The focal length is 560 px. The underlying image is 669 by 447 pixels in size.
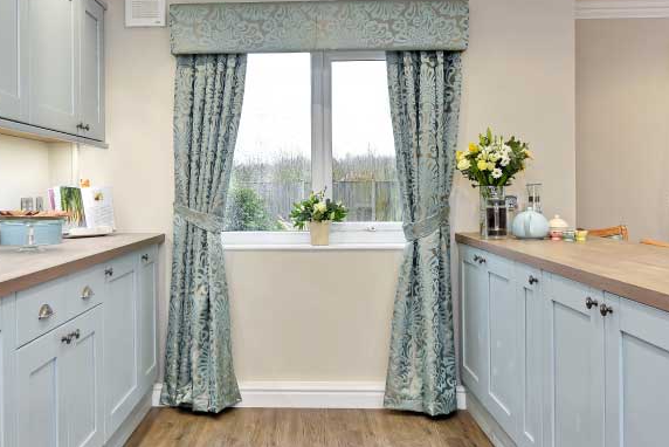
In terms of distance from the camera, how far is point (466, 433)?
3.03 m

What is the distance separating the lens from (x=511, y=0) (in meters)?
3.33

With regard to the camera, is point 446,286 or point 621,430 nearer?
point 621,430

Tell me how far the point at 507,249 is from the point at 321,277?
1.13 meters

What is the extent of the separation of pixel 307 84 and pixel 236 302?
137 centimetres

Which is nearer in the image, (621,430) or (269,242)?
(621,430)

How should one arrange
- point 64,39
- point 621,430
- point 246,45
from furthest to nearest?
point 246,45
point 64,39
point 621,430

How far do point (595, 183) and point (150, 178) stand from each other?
10.0 ft

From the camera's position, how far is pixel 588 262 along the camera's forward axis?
6.75ft

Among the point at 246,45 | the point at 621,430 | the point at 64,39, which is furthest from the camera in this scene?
the point at 246,45

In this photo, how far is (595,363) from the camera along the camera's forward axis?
183 centimetres

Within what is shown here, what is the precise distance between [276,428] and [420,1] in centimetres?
245

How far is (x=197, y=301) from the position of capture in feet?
10.1

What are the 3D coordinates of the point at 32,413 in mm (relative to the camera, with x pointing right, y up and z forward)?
(-946, -595, 1691)

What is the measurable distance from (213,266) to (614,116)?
301 cm

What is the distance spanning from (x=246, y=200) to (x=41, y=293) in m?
1.74

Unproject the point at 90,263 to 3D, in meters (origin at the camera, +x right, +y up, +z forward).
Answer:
(-0.97, -0.16, 2.15)

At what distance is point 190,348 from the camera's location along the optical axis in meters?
3.15

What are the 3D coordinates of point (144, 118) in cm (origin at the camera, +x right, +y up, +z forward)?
(-112, 62, 319)

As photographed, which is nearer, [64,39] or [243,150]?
[64,39]

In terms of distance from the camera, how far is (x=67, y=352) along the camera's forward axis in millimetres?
1950

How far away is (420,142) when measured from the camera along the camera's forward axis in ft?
10.7

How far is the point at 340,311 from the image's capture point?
334cm
